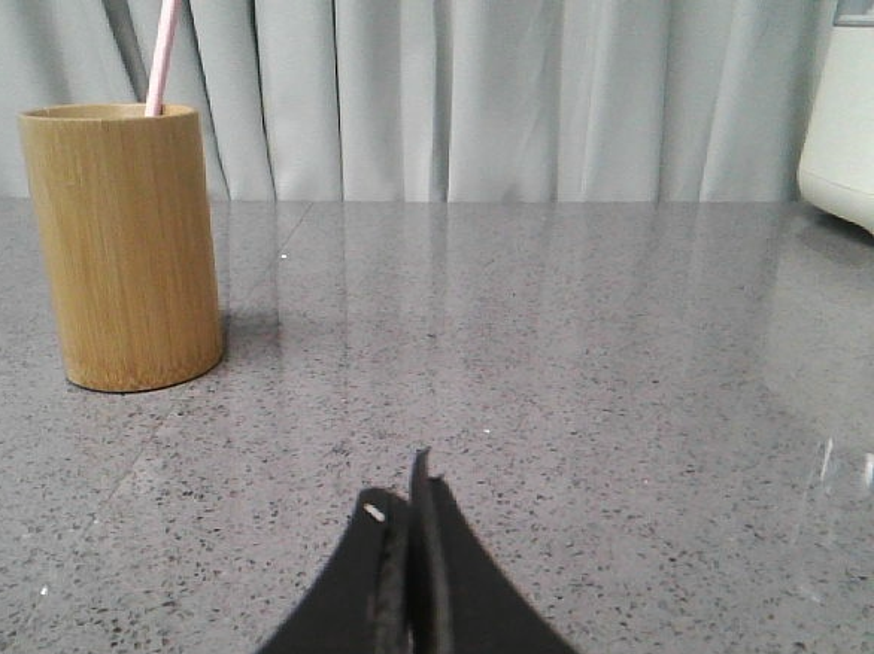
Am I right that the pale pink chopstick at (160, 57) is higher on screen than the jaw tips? yes
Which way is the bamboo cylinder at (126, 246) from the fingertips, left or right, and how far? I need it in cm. 12.6 centimeters left
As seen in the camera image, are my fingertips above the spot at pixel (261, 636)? yes
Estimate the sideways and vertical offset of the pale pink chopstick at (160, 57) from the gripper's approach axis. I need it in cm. 12.5 centimeters left / 7.4 centimeters up
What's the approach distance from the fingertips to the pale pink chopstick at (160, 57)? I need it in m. roughly 0.309 meters
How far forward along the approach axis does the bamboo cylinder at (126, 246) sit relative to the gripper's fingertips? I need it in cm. roughly 23.1 centimeters
